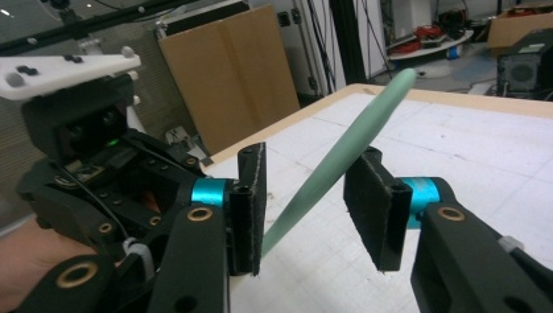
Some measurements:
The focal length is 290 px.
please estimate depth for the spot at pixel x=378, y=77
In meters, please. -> About 2.693 meters
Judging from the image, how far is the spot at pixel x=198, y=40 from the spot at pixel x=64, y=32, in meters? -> About 0.910 meters
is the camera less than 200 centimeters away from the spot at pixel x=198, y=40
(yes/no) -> Yes
